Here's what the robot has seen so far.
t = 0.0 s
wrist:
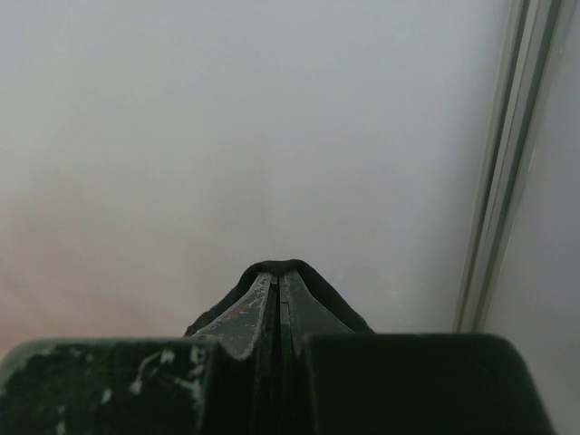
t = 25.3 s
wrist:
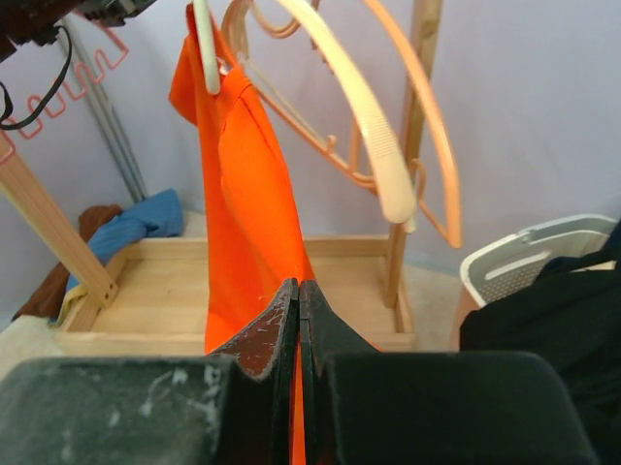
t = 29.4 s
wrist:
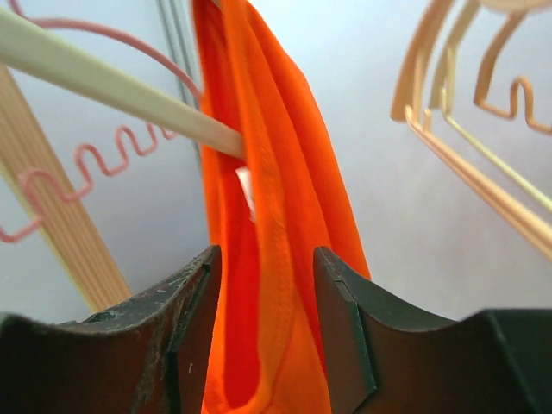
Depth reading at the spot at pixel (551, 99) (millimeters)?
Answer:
306 millimetres.
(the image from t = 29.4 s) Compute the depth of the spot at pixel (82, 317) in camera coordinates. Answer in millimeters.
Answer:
604 millimetres.
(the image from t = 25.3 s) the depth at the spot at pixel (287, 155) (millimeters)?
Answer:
736 millimetres.
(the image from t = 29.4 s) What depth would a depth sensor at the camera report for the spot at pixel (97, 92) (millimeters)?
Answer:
97 millimetres.
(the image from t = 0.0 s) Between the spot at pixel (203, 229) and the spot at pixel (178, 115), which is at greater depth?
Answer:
The spot at pixel (203, 229).
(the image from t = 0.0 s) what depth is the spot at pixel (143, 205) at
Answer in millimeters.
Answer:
366 millimetres.
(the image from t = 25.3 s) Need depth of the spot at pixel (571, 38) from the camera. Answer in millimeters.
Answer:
449 millimetres.
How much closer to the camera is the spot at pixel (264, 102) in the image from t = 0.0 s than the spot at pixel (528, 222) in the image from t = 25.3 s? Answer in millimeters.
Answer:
301 millimetres.
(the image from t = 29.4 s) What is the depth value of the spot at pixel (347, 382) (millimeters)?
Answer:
86 millimetres.
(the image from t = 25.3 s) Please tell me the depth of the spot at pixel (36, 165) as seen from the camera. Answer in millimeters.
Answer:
733 millimetres.
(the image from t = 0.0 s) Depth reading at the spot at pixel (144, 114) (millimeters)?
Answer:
312 millimetres.
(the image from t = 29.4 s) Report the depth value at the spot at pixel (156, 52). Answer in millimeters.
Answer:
597 millimetres.
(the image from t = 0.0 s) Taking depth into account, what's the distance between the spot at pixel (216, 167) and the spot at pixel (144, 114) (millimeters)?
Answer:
79 millimetres.
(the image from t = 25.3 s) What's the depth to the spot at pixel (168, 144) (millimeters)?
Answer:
845 millimetres.
